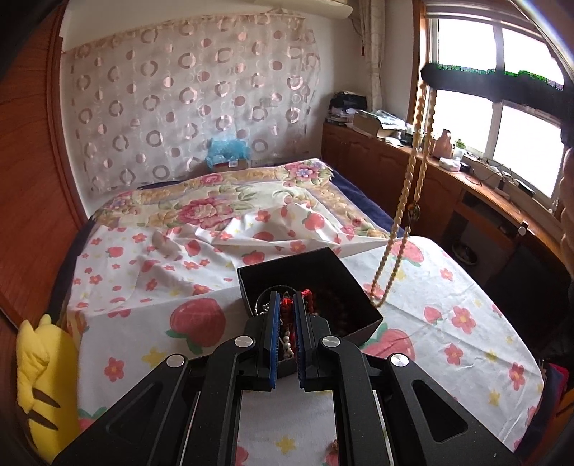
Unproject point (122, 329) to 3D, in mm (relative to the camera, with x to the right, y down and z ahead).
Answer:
(-230, 120, 228)

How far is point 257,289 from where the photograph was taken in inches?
11.10

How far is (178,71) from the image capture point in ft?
3.932

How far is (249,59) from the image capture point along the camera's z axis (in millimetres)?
1358

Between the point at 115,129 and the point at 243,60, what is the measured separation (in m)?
1.217

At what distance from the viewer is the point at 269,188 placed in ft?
3.843

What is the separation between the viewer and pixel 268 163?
2.022 meters

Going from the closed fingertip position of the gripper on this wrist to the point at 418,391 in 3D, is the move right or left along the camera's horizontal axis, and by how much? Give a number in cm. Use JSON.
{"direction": "right", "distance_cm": 4.6}

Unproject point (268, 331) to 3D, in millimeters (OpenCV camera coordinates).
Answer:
(-7, 37, 87)

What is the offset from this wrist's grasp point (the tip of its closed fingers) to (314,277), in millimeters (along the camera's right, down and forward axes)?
(38, 12, 172)

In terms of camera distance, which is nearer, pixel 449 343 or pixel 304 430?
pixel 304 430

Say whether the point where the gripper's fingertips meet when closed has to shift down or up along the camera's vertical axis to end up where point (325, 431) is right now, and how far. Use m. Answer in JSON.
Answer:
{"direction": "down", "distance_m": 0.156}

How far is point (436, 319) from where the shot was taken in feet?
0.866

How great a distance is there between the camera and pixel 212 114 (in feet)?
5.196

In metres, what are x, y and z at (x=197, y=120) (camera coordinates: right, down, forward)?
(-0.756, -1.044, 1.555)

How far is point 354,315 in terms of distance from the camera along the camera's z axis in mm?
255

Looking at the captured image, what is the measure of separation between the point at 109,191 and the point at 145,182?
1.267 feet

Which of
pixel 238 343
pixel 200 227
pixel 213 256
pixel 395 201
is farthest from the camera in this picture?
pixel 395 201

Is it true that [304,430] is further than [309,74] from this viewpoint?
No

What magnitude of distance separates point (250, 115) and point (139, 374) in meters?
2.010

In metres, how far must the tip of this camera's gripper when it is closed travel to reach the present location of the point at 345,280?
0.156

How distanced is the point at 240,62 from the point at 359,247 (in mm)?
1816

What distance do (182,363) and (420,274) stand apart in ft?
1.275

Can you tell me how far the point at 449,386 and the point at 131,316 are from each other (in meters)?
0.446

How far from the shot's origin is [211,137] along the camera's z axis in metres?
1.706

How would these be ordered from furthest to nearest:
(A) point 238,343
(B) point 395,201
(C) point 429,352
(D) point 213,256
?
(B) point 395,201 > (D) point 213,256 > (C) point 429,352 > (A) point 238,343

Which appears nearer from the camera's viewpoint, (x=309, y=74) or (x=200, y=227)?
(x=200, y=227)
